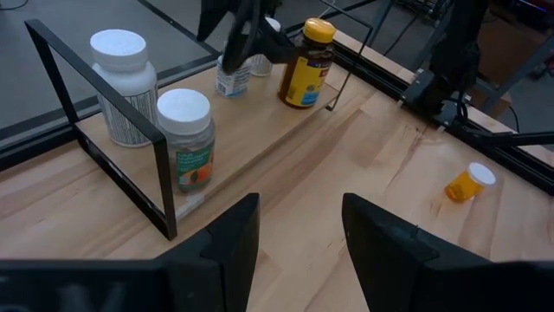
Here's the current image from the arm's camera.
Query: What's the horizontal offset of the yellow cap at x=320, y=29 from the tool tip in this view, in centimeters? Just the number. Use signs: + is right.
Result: 5.0
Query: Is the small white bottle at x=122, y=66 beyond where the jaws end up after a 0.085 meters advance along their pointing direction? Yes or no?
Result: yes
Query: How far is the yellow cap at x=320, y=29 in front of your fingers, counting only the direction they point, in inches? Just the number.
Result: 13.8
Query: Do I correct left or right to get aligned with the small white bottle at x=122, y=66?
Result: left
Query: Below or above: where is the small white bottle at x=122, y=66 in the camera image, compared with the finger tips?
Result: above
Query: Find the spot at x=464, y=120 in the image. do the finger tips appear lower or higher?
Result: lower
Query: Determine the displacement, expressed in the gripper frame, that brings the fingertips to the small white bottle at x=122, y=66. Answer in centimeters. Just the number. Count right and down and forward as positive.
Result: [-16.9, -4.7, 20.0]
